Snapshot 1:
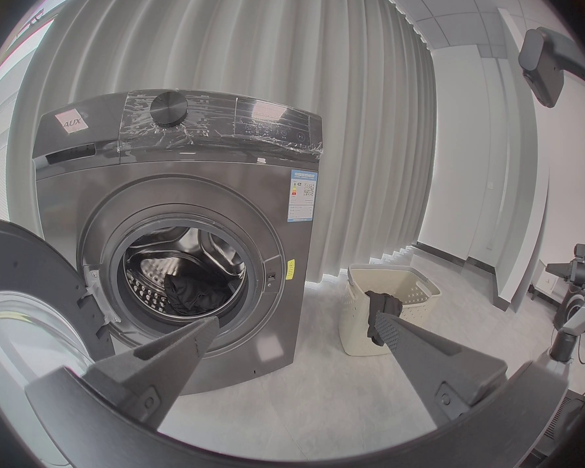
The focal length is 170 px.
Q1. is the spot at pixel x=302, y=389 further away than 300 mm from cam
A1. Yes.

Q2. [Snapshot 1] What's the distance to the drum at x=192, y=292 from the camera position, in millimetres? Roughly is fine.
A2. About 475 mm.

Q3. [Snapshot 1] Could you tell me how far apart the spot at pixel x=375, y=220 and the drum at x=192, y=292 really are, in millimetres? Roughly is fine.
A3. About 1339 mm.

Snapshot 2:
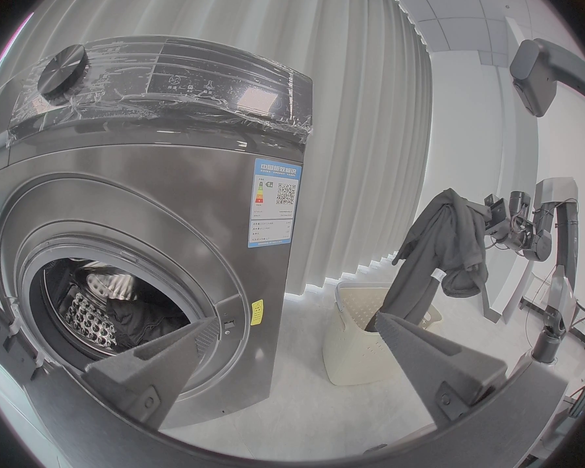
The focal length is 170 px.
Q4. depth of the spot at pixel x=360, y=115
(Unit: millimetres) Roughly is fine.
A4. About 833 mm.

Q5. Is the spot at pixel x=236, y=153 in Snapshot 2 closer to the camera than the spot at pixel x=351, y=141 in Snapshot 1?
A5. Yes.

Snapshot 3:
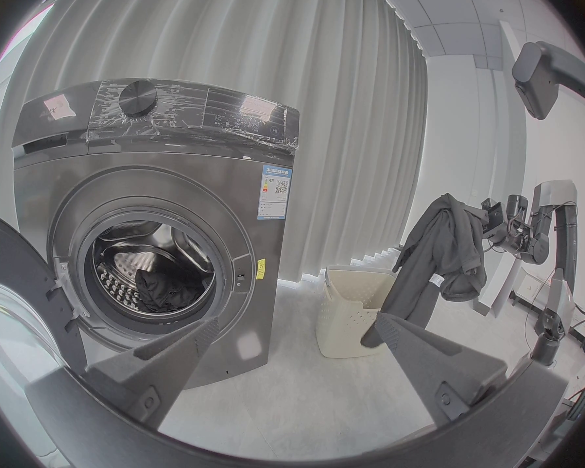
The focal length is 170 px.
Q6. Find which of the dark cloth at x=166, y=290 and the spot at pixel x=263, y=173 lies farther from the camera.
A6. The dark cloth at x=166, y=290.

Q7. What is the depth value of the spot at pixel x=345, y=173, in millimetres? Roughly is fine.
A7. About 1109 mm.

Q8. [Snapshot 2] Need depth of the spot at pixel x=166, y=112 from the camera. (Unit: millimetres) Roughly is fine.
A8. About 109 mm.

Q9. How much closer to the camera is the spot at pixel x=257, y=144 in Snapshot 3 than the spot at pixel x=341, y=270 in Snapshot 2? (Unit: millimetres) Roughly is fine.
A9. 942 mm.

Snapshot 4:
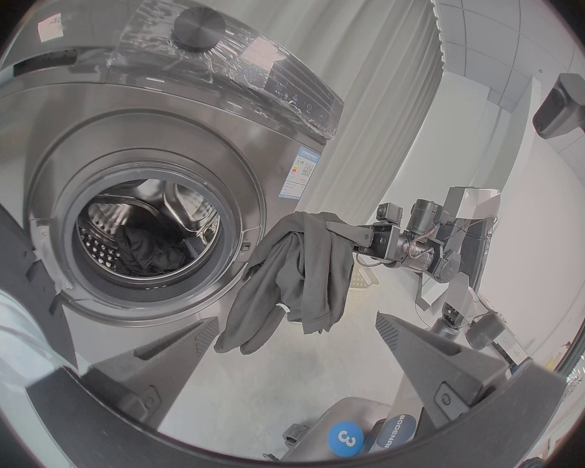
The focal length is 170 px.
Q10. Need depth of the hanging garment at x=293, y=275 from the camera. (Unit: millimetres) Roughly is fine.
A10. About 222 mm.

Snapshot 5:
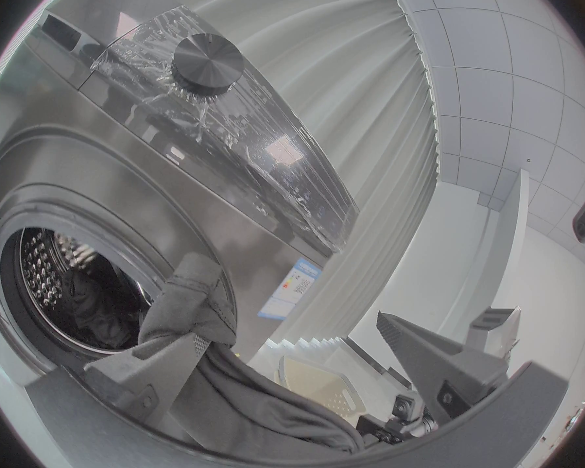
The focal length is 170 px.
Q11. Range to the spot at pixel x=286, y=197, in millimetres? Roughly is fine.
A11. About 180 mm.

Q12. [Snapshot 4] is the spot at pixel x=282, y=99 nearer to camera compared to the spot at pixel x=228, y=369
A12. Yes.

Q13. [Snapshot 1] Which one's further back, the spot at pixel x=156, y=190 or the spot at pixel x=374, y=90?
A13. The spot at pixel x=374, y=90.

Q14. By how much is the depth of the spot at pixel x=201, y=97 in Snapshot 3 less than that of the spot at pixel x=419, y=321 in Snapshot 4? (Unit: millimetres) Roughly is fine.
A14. 991 mm.

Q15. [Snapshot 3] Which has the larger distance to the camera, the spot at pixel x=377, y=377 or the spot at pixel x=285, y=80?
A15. The spot at pixel x=285, y=80.

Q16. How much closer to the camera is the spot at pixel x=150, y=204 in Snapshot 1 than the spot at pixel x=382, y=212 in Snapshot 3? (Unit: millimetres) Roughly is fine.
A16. 1323 mm.

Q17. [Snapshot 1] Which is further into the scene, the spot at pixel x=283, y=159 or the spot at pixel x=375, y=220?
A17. The spot at pixel x=375, y=220.

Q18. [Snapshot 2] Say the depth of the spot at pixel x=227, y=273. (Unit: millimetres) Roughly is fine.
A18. About 212 mm.

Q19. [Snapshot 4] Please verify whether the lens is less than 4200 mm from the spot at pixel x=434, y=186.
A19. Yes.

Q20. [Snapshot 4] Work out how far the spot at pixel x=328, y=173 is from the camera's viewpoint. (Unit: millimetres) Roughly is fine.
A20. About 1121 mm.

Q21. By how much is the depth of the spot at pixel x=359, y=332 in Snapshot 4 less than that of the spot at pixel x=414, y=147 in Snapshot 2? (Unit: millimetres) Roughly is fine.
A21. 452 mm.

